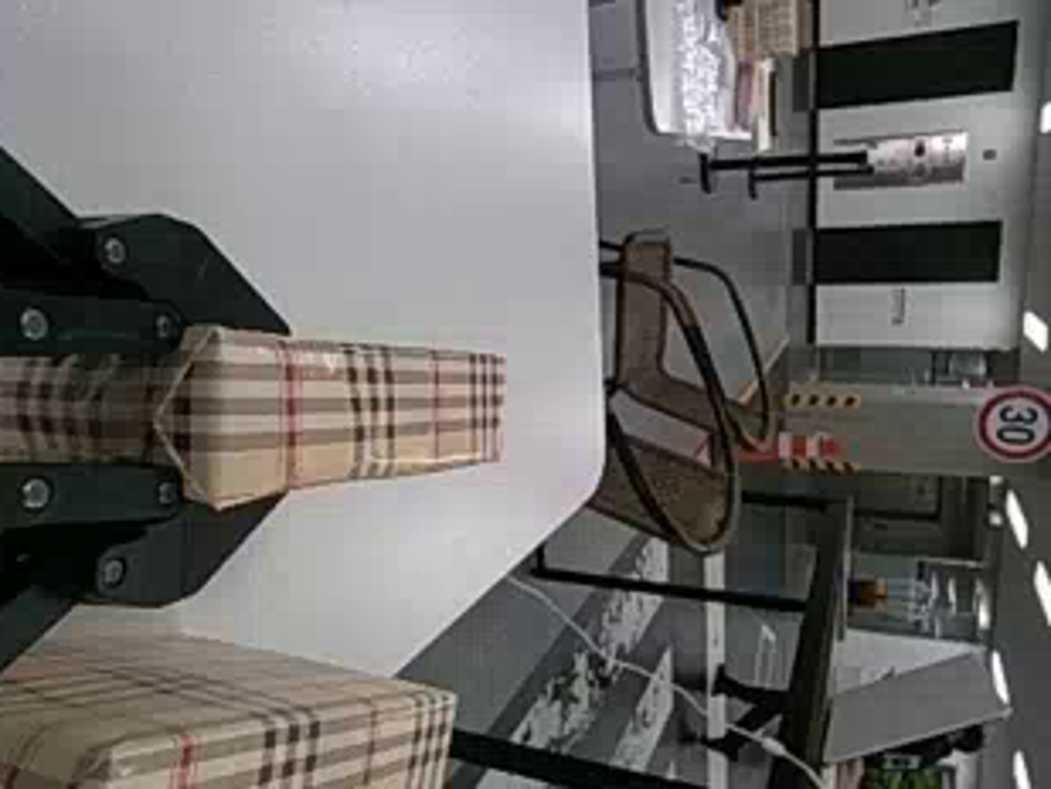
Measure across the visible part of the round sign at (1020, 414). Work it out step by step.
Real size ~ 41.9 cm
Edge pixels: (1020, 389), (1020, 460)
Size in pixels = 460 - 389 = 71 px
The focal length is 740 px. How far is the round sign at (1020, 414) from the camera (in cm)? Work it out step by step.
Distance from the camera = focal length * real size / size in pixels = 740 * 41.9 / 71 = 436.7 cm
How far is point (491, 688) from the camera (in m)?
2.12
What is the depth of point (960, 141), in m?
8.08
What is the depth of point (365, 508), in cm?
33.1
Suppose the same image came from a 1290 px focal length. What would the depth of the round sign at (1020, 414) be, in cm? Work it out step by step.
Distance from the camera = focal length * real size / size in pixels = 1290 * 41.9 / 71 = 761.3 cm
